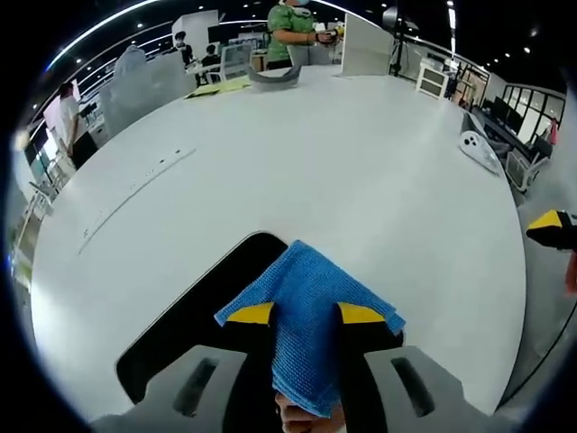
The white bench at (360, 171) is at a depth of 23.5 centimetres.
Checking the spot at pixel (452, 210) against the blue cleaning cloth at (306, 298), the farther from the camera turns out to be the spot at pixel (452, 210).
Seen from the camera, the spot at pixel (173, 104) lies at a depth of 53.3 centimetres.
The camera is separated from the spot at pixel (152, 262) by 15.2 centimetres.
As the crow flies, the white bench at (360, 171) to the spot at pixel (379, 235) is 9.8 centimetres.
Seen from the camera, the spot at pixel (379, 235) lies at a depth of 17.5 centimetres.
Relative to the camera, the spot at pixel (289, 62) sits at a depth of 100.9 centimetres.
